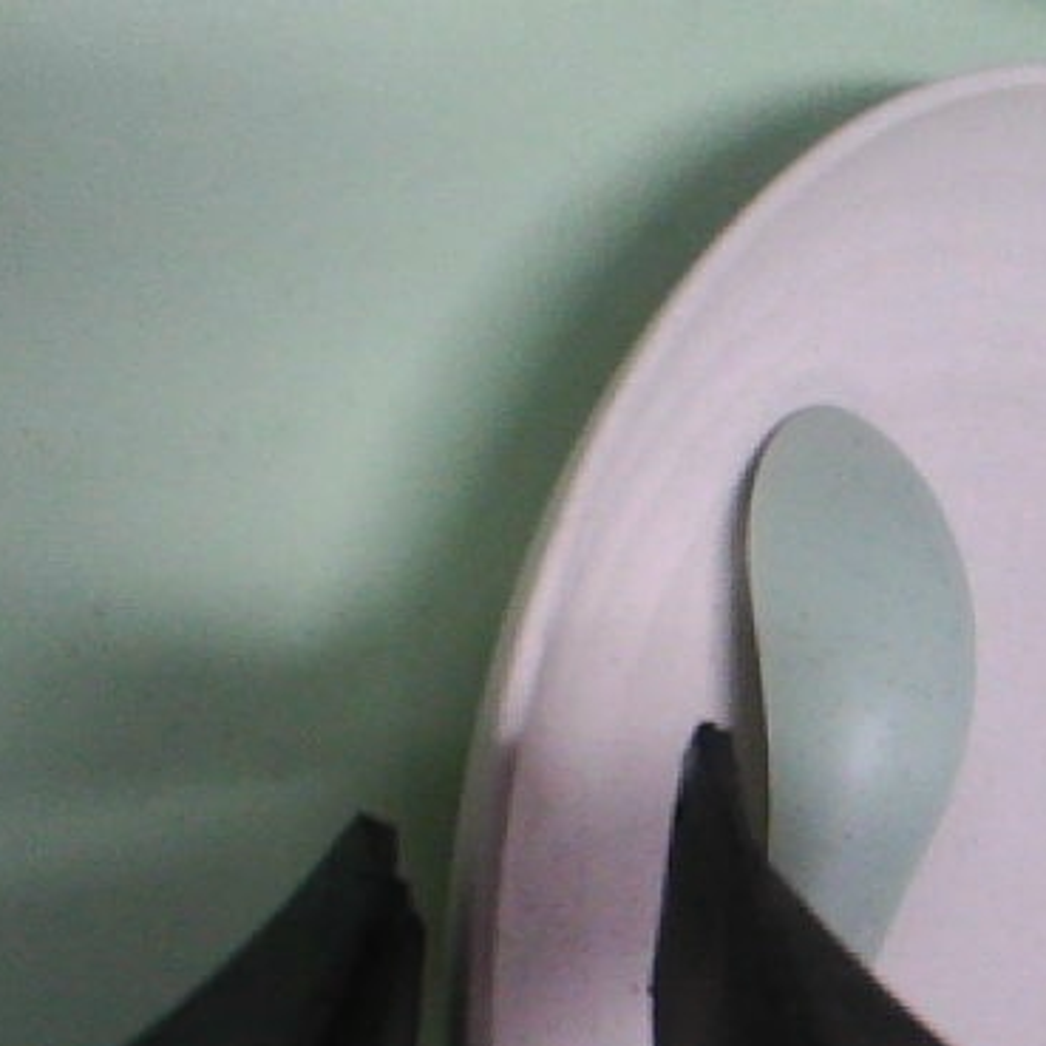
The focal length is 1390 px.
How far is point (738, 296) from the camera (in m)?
0.15
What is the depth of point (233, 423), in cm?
14.1
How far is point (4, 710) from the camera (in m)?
0.13
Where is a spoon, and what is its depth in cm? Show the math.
Pixel: (857, 579)
Endpoints: (846, 413), (885, 933)
Span in the image = √((885 - 846)² + (933 - 413)²) = 521 px
Physical span ≈ 6.6 cm
Depth = focal length · physical span / span in the image = 1390 · 6.6 / 521 = 17.6 cm
